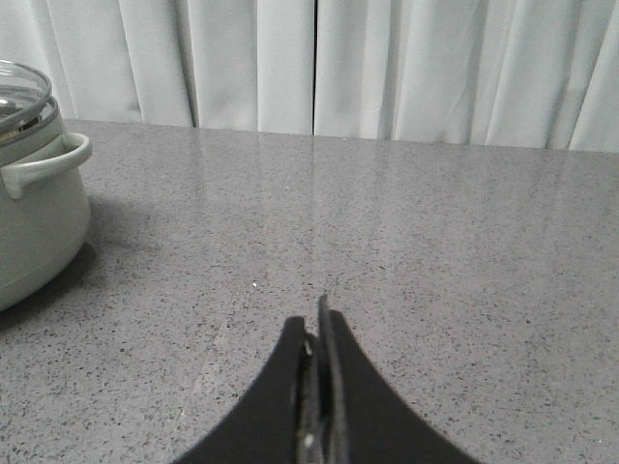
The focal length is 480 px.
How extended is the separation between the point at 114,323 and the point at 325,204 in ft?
0.88

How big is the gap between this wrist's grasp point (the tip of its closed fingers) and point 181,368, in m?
0.24

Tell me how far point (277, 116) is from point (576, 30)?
0.44 meters

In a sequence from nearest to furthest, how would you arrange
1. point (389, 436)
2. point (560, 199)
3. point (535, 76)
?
point (389, 436) < point (560, 199) < point (535, 76)

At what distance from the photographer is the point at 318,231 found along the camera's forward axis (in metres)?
0.50

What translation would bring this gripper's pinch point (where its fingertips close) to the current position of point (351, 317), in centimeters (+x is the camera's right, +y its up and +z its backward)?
(3.3, -4.5, -26.3)

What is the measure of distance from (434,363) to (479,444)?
0.210 feet

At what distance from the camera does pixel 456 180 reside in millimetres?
618

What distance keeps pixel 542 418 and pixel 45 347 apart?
339 mm

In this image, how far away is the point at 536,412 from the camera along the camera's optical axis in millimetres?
303

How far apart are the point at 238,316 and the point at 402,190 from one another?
0.970 ft

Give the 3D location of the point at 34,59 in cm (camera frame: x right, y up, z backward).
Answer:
(-43.9, 26.0, -77.5)

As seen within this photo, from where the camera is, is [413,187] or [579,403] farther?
[413,187]

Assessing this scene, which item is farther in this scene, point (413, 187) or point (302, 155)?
point (302, 155)

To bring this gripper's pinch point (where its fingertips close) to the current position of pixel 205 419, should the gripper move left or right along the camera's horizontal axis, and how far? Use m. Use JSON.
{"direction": "left", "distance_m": 0.065}

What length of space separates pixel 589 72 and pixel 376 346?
0.55 metres

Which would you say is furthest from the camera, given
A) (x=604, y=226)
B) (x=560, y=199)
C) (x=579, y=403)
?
(x=560, y=199)

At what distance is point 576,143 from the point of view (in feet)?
2.34

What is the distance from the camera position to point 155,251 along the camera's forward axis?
0.46 meters

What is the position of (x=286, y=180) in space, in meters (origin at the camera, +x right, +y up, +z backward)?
(-0.025, 0.052, -0.610)

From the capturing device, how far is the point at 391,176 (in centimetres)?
62.7

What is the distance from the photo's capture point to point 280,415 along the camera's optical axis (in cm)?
7.3

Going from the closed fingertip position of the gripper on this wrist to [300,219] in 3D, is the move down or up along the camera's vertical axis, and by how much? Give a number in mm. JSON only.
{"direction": "up", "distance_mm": 33}

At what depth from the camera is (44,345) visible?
1.142 feet

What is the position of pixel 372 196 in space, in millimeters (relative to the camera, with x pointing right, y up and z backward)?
(80, 29, -572)

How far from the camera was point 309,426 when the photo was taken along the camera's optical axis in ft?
0.30

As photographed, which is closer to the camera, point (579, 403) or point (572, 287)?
point (579, 403)
